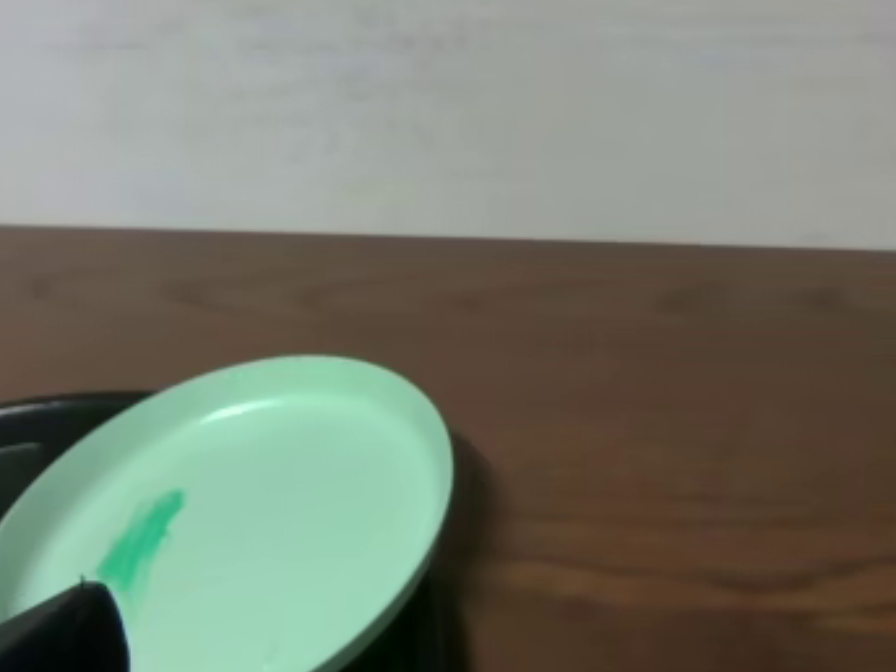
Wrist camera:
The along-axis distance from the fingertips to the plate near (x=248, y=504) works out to 22.0 centimeters.
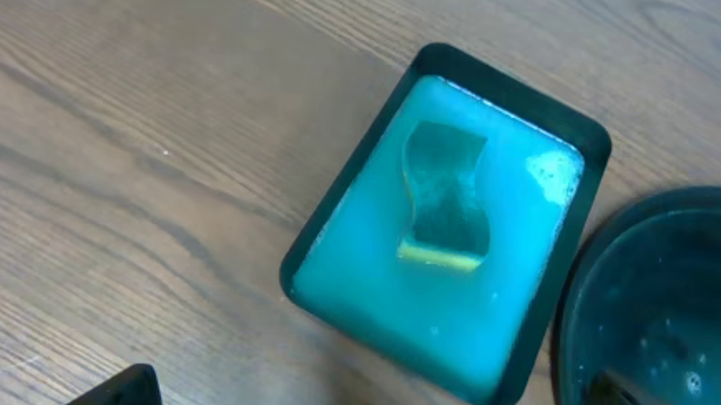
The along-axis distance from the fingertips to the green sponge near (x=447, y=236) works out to 29.2 centimeters.
